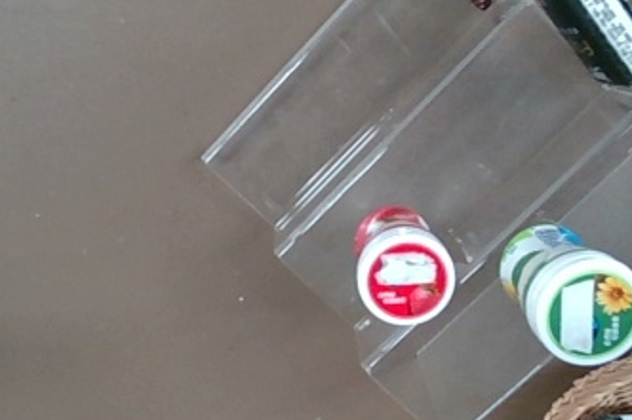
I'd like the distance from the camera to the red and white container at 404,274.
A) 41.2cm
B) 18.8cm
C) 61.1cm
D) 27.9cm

A) 41.2cm

